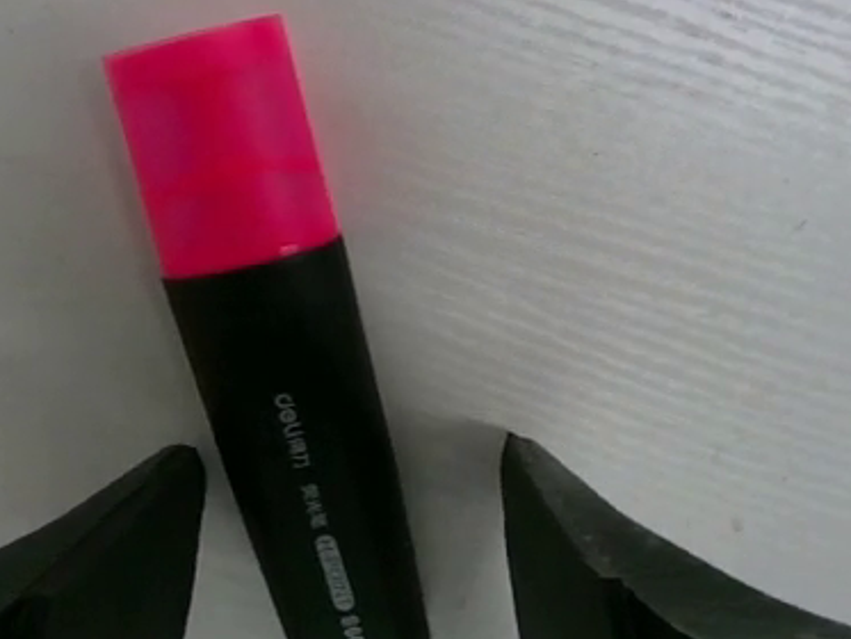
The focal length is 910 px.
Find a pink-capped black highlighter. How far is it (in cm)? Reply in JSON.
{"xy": [208, 103], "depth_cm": 11.8}
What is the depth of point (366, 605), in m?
0.144
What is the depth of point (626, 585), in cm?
8.5
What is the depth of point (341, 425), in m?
0.134
